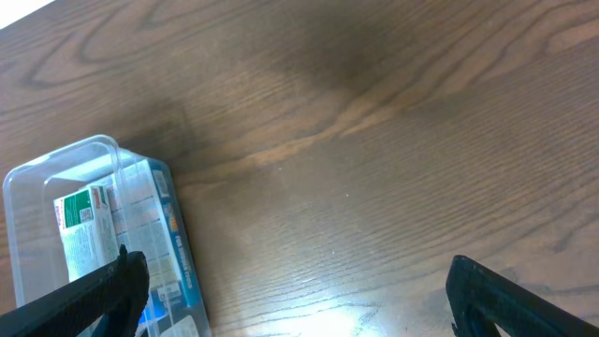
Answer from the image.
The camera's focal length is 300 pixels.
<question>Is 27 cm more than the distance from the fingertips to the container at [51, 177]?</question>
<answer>No</answer>
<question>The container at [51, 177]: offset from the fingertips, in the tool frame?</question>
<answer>Left 26.5 cm, down 7.3 cm, forward 21.5 cm</answer>
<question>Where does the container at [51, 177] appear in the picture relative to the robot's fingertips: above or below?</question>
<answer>Above</answer>
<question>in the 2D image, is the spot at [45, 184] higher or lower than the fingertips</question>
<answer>Higher</answer>
